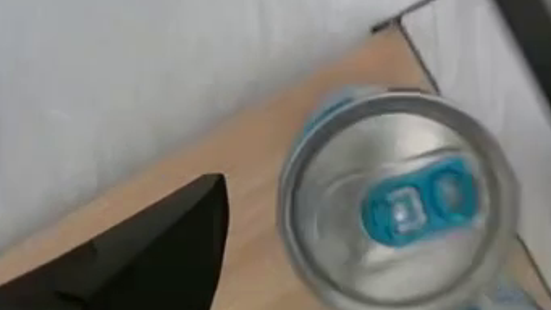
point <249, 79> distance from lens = 0.286 m
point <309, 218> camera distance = 0.108 m
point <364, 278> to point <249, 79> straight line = 0.192 m
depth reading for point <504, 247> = 0.103 m
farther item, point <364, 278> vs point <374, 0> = point <374, 0>
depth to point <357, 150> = 0.106 m
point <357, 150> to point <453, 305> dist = 0.037 m
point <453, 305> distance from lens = 0.105 m
